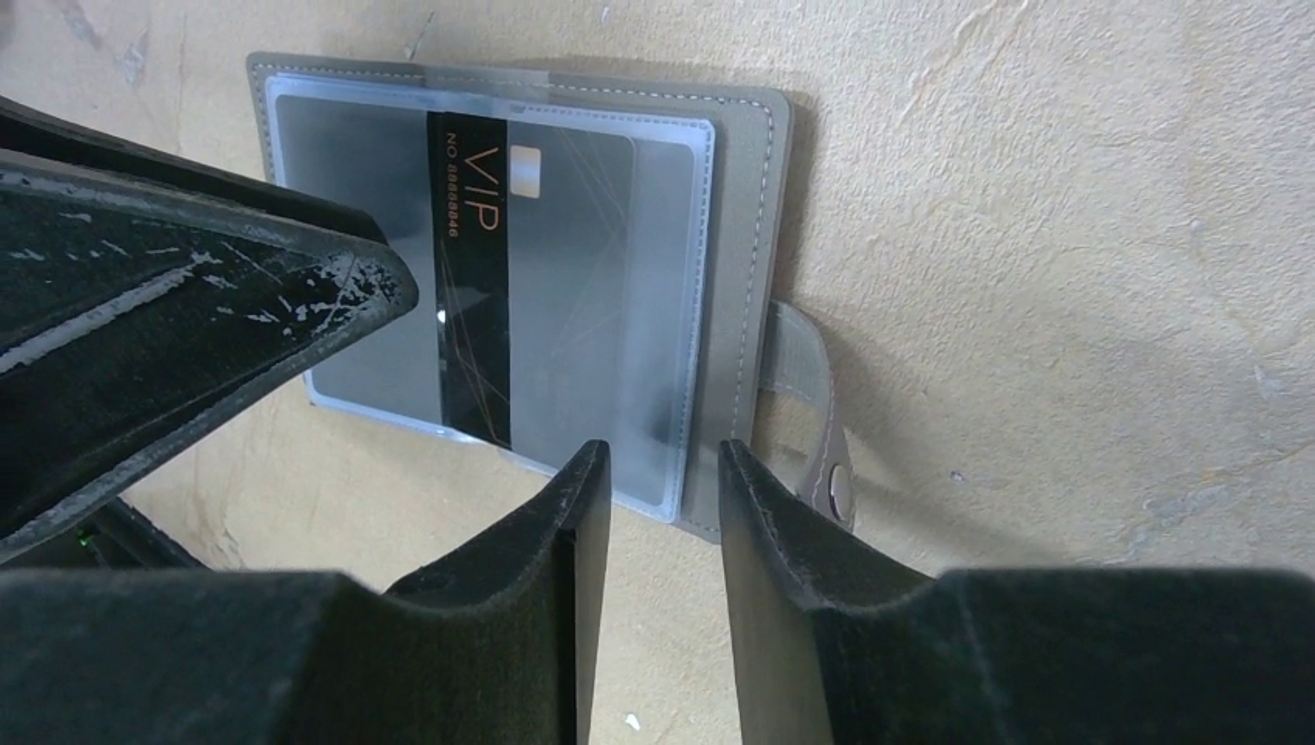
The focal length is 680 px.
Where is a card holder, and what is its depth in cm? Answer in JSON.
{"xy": [678, 349], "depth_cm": 15.2}
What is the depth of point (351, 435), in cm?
24.7
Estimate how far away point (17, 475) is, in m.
0.10
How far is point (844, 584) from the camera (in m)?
0.07
